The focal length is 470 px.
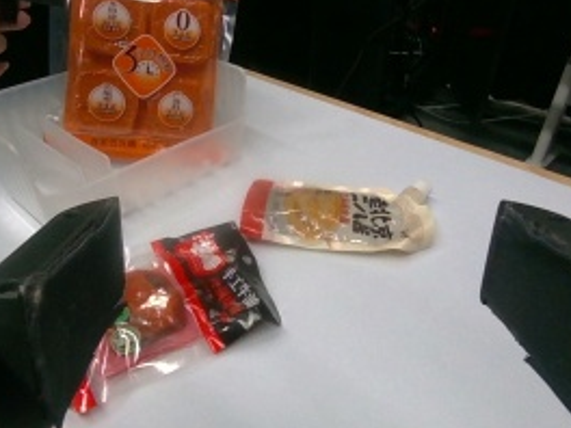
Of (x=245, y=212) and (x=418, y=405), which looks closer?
(x=418, y=405)

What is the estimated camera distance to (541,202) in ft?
1.501

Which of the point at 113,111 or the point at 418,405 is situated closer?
the point at 418,405

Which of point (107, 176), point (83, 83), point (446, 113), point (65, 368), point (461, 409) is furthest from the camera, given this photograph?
point (446, 113)

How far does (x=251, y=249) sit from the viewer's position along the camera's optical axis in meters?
0.388

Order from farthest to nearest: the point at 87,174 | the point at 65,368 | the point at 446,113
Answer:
1. the point at 446,113
2. the point at 87,174
3. the point at 65,368

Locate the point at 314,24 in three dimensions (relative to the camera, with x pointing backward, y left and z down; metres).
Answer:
(-1.683, -0.103, -0.680)

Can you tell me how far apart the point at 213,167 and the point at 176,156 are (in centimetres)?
5.8

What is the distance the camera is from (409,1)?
1.813m

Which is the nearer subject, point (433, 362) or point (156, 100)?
point (433, 362)

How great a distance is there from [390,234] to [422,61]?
1830mm

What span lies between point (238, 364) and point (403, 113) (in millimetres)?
1893

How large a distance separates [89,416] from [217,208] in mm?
213

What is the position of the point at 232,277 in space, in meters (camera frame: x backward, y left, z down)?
(-0.340, 0.039, 0.046)

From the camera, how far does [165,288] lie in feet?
1.055

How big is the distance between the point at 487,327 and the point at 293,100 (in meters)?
0.408

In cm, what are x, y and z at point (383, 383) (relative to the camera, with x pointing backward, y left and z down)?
(-29.2, -5.9, 10.3)

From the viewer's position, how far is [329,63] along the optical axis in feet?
5.685

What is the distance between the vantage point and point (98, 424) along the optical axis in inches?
10.32

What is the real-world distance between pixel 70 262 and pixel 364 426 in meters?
0.241

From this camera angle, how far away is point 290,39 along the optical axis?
1.737 m

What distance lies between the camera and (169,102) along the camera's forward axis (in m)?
0.471

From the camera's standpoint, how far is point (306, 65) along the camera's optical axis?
1769 mm
